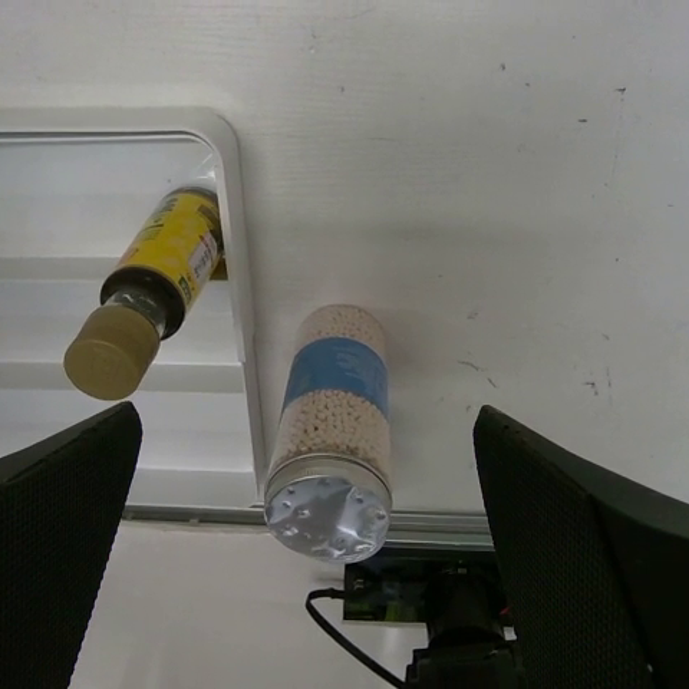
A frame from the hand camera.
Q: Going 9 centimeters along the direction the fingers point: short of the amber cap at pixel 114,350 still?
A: no
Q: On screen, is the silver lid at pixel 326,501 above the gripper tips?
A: No.
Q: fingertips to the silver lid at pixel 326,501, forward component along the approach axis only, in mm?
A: 23 millimeters ahead.
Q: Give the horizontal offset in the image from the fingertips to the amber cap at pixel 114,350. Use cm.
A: For the amber cap at pixel 114,350: 7.0 centimeters to the left.
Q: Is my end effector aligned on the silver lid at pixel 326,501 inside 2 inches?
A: no
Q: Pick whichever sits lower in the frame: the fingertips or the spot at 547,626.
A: The spot at 547,626 is lower in the frame.
